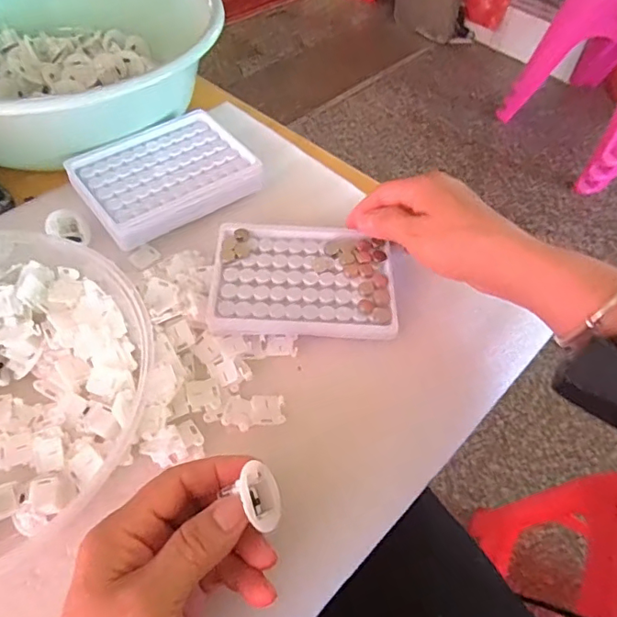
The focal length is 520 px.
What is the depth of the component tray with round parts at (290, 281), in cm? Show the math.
Edge pixels: (212, 280), (394, 288)
True size ≈ 13.3 cm
Size in pixels = √((394 - 212)² + (288 - 280)²) = 182 px
Distance = focal length · true size / size in pixels = 520 · 13.3 / 182 = 38.0 cm
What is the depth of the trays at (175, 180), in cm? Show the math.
Edge pixels: (91, 212), (241, 142)
True size ≈ 13.7 cm
Size in pixels = √((241 - 91)² + (212 - 142)²) = 166 px
Distance = focal length · true size / size in pixels = 520 · 13.7 / 166 = 42.9 cm
